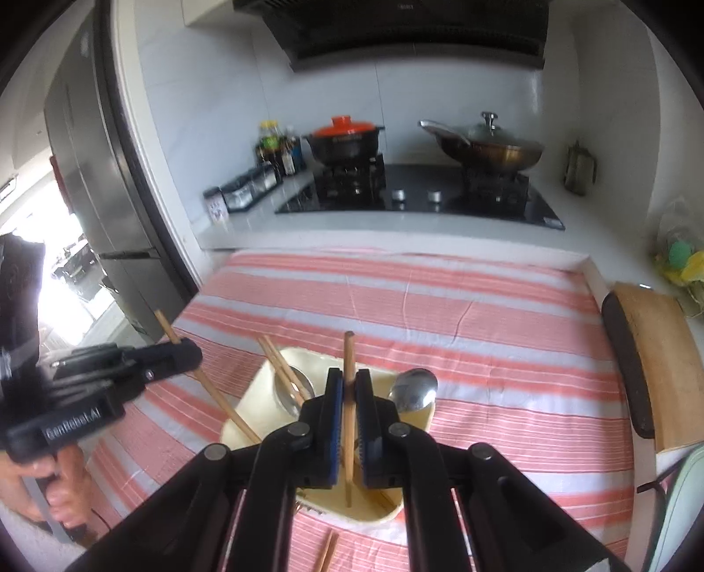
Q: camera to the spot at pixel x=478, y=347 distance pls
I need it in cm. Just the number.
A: 36.1
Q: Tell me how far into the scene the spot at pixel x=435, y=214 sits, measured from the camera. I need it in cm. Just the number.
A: 56.0
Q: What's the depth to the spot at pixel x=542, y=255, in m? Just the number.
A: 0.438
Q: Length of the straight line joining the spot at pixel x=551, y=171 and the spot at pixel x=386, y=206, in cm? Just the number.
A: 73.8
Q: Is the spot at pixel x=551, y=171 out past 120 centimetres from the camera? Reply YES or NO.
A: NO
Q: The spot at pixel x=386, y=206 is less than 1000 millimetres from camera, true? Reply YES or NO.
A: YES
